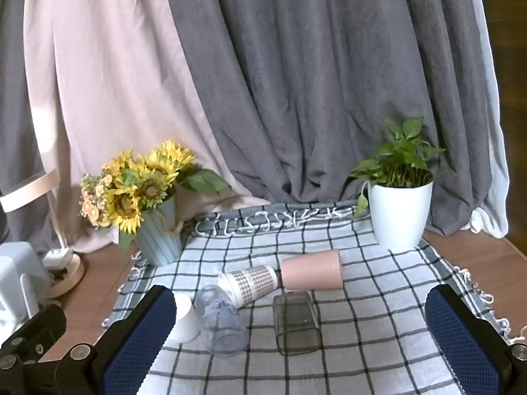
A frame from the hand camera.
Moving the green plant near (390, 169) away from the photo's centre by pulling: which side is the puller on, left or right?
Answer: Right.
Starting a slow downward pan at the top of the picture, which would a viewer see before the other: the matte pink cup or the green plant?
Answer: The green plant.
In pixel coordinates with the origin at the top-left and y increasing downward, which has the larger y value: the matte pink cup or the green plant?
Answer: The matte pink cup.
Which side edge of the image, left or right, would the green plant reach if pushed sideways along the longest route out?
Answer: Left.
